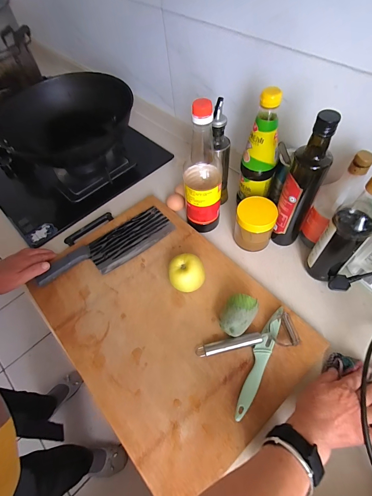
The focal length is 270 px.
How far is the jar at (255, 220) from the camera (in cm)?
57.1
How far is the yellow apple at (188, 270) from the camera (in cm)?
51.4
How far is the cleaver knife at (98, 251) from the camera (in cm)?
59.0
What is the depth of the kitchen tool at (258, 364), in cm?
44.7
